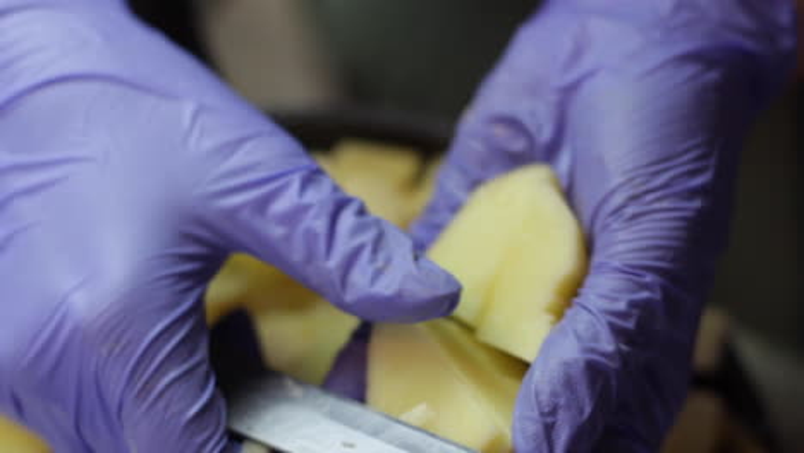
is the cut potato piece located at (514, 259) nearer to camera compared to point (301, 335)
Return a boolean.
True
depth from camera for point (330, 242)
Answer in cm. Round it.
26 centimetres
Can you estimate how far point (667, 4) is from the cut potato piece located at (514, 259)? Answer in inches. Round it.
3 inches
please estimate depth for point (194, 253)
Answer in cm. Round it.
27 centimetres
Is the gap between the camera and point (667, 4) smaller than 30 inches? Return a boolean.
True
